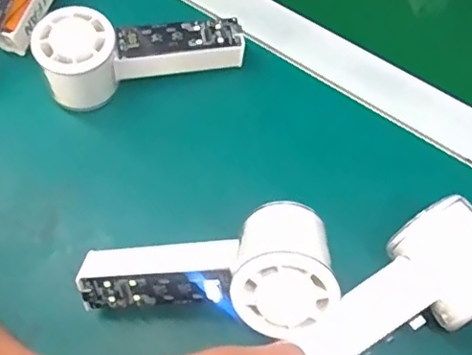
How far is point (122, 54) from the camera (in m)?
0.393
